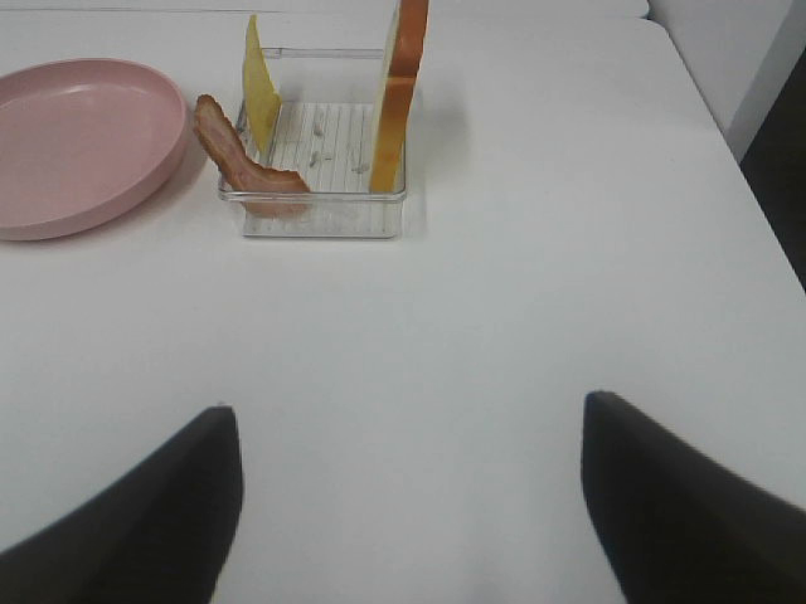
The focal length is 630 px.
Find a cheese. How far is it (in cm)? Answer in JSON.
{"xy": [407, 32], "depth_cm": 41.6}
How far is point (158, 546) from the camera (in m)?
0.082
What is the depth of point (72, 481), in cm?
35.0
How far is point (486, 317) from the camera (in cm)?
42.5
